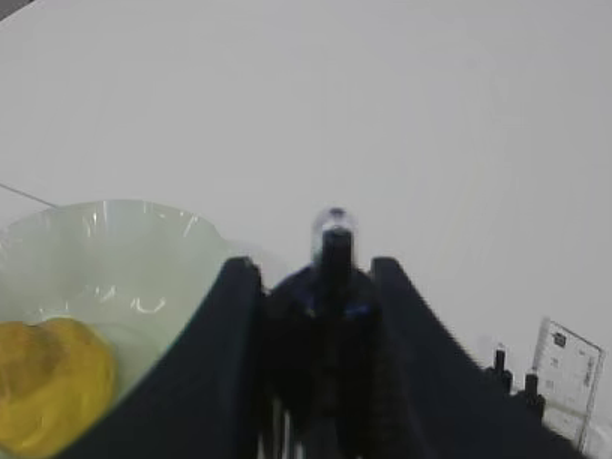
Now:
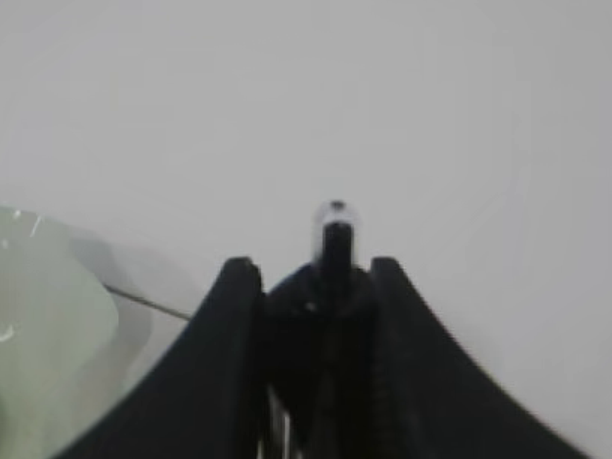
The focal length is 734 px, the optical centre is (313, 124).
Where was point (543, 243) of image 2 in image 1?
[571, 262]
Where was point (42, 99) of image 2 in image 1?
[154, 121]
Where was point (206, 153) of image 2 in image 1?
[297, 175]
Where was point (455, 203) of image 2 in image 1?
[501, 227]
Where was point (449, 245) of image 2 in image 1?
[497, 259]
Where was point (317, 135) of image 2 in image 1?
[387, 166]
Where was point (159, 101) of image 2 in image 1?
[253, 129]
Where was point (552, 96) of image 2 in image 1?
[576, 148]
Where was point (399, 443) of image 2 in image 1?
on the gripper
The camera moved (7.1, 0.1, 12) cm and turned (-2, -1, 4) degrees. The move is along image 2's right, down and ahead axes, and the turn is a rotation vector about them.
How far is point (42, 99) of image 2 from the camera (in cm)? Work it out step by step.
In image 1: (154, 121)
Lens distortion: small
Without the rotation = (154, 121) rotated by (2, 1, -4) degrees = (167, 106)
Disparity in x = 167 − 42 = 125 px
Pixels from centre = 167 − 313 = -146 px
Depth = (focal length × move right − pixels from centre × move ahead) ÷ disparity = (734 × 7.1 − (-146) × 12) ÷ 125 = (5211.4 − (-1752)) ÷ 125 = 6963.4 ÷ 125 = 55.7 cm
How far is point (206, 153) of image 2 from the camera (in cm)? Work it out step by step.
In image 1: (297, 175)
Lens distortion: small
Without the rotation = (297, 175) rotated by (2, 1, -4) degrees = (313, 150)
Disparity in x = 313 − 206 = 107 px
Pixels from centre = 313 − 313 = 0 px
Depth = (focal length × move right − pixels from centre × move ahead) ÷ disparity = (734 × 7.1 − 0 × 12) ÷ 107 = (5211.4 − 0) ÷ 107 = 5211.4 ÷ 107 = 48.7 cm
